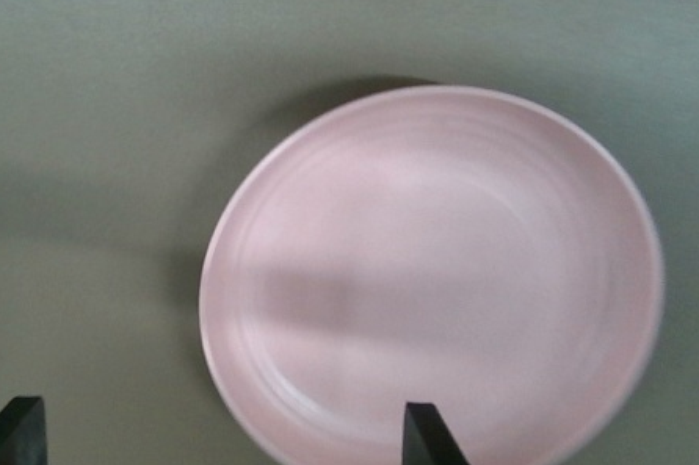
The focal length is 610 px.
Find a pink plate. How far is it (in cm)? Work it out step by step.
Position in the image: (441, 246)
Edge pixels: (202, 329), (659, 249)
Size in the image = sqrt((659 - 202)^2 + (329 - 249)^2) = 464 px
Real size: about 20.5 cm
Distance from the camera = focal length * real size / size in the image = 610 * 20.5 / 464 = 27.0 cm
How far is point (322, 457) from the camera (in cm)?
29.5
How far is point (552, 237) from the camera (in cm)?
27.5
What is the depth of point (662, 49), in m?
0.255
